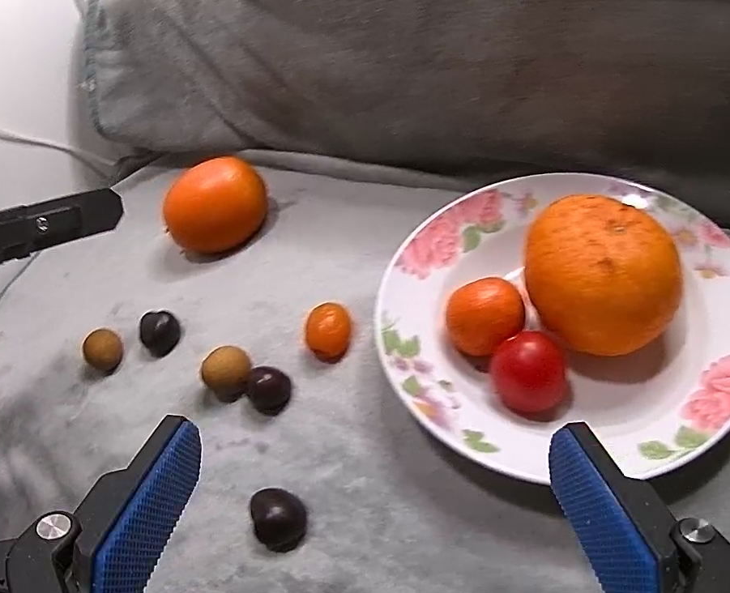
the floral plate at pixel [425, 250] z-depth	25 centimeters
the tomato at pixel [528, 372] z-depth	18 centimeters
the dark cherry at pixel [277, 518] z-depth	18 centimeters
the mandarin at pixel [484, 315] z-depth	20 centimeters
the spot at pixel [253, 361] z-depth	26 centimeters
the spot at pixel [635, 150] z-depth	24 centimeters
